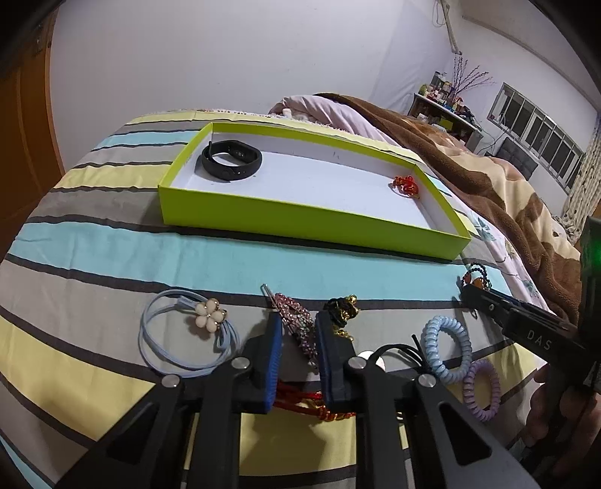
Of the pink rhinestone hair clip at (x=295, y=320) and the spot at pixel (x=119, y=131), the one nearer the lens is the pink rhinestone hair clip at (x=295, y=320).
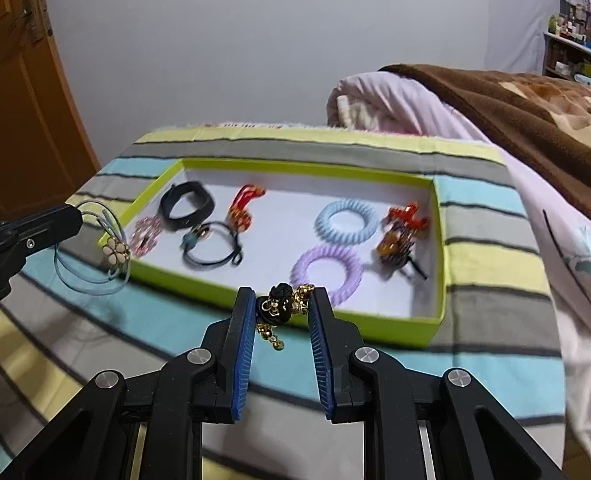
Of the spot at pixel (x=426, y=15) and the black-gold beaded charm at (x=282, y=310), the one nearer the lens is the black-gold beaded charm at (x=282, y=310).
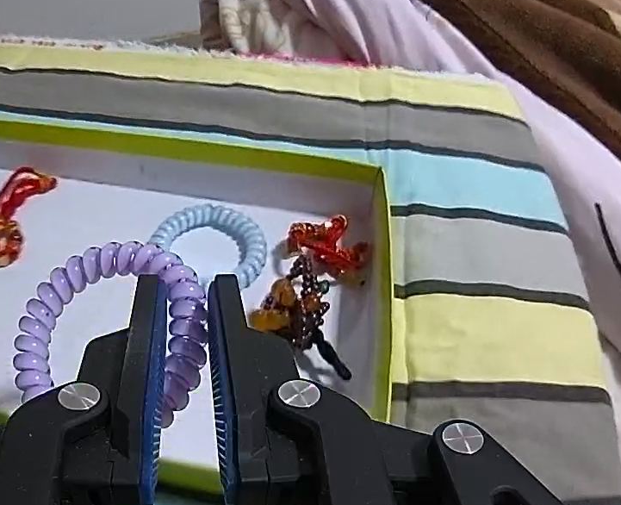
Of the red-brown bead charm at (x=311, y=271) and the striped cloth at (x=469, y=185), the one nearer the lens is the red-brown bead charm.
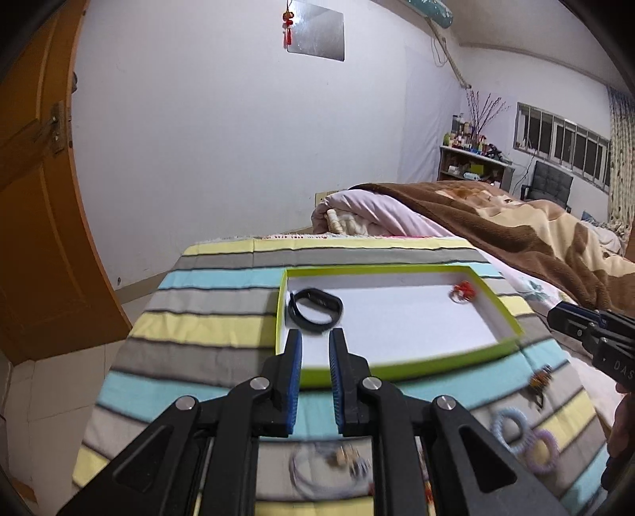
Of the charm at (x=344, y=455) and the striped cloth at (x=206, y=317), the one nearer the lens is the charm.
